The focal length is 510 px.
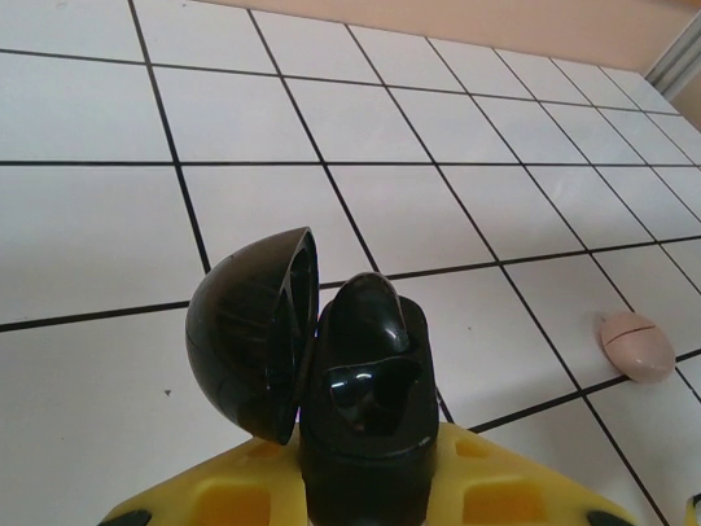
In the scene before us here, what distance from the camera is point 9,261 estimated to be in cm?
23.4

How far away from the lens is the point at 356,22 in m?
0.51

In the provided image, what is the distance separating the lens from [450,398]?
273mm

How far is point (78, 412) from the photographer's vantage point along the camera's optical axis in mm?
205

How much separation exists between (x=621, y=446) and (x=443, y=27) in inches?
17.73

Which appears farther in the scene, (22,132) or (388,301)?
(22,132)

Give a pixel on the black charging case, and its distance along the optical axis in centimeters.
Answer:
(371, 403), 7.8 centimeters

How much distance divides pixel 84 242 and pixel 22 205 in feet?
0.12

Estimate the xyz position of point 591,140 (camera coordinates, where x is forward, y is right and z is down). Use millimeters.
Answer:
(543, 256, -130)

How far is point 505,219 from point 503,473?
1.135 ft

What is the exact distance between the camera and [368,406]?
7.8cm

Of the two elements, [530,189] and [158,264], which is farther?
[530,189]

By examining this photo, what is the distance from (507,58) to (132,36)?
0.42 metres

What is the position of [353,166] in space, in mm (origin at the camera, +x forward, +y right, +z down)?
(369, 2, -69)

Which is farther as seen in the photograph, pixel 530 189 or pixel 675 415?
pixel 530 189

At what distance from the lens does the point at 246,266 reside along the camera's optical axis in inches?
3.18

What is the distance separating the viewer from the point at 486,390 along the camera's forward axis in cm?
28.5

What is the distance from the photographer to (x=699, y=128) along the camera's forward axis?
744 millimetres
